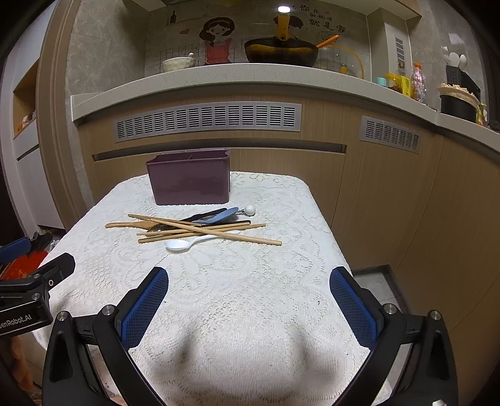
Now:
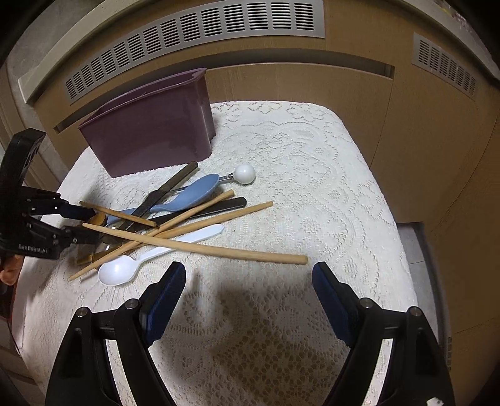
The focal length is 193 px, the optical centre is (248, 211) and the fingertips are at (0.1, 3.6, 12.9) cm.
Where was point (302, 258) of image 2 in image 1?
[279, 242]
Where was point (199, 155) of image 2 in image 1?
[223, 200]
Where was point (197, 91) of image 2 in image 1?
[228, 164]
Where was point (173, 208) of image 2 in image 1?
[209, 222]
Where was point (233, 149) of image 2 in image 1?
[241, 200]
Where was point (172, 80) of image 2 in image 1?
[210, 153]
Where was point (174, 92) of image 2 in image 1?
[215, 162]
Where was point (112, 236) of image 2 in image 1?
[171, 227]
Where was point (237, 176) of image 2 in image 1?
[246, 210]
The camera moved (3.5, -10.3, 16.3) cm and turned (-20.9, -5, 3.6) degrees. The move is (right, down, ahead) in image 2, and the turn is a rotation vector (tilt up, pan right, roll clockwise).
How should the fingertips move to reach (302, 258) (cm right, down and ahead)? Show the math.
In image 1: (279, 242)
Lens distortion: small
With the camera's turn undone = (279, 242) rotated by (20.9, 5, -3.6) degrees = (297, 168)
Parallax in y = 168 − 258 = -90 px
Pixels from centre = 168 − 211 = -43 px
Depth = (focal length × move down − pixels from centre × move ahead) ÷ parallax = (193 × (-10.3) − (-43) × 16.3) ÷ (-90) = (-1987.9 − (-700.9)) ÷ (-90) = -1287 ÷ (-90) = 14.3 cm
Right of the camera ≈ 4.1 cm
Down from the camera ≈ 3.6 cm
From the fingertips = (right, down, depth) − fingertips = (4.1, 3.6, 14.3) − (0.1, 3.6, 12.9) = (4.0, 0.0, 1.4) cm
Would the fingertips close on that exact spot? maybe
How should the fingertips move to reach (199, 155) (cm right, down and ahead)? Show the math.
In image 1: (223, 200)
Lens distortion: small
With the camera's turn undone = (223, 200) rotated by (20.9, 5, -3.6) degrees = (236, 126)
Parallax in x = 236 − 199 = 37 px
Pixels from centre = 236 − 248 = -12 px
Depth = (focal length × move right − pixels from centre × move ahead) ÷ parallax = (193 × 3.5 − (-12) × 16.3) ÷ 37 = (675.5 − (-195.6)) ÷ 37 = 871.1 ÷ 37 = 23.5 cm
Right of the camera ≈ -6.4 cm
Down from the camera ≈ -7.3 cm
From the fingertips = (right, down, depth) − fingertips = (-6.4, -7.3, 23.5) − (0.1, 3.6, 12.9) = (-6.5, -10.9, 10.6) cm
Would the fingertips close on that exact spot? no
